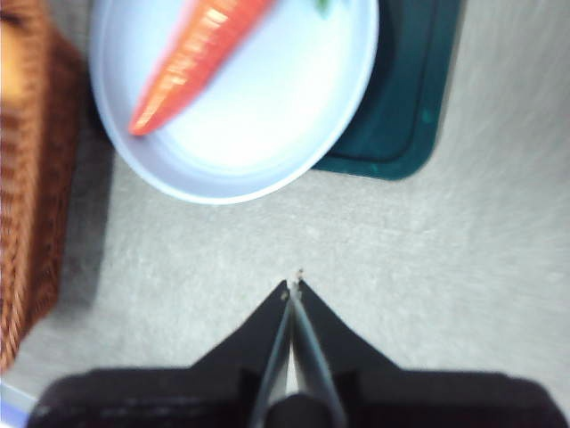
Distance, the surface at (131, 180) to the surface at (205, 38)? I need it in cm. about 13.3 centimetres
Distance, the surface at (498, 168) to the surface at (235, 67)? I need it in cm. about 17.8 centimetres
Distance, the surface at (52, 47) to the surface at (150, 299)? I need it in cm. about 19.6 centimetres
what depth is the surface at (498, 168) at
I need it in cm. about 23.0 centimetres
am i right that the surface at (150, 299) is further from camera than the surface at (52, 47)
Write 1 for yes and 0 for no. 1
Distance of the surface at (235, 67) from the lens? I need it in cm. about 27.3 centimetres
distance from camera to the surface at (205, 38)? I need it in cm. about 25.0 centimetres
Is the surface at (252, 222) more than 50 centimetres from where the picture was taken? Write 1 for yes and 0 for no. 0
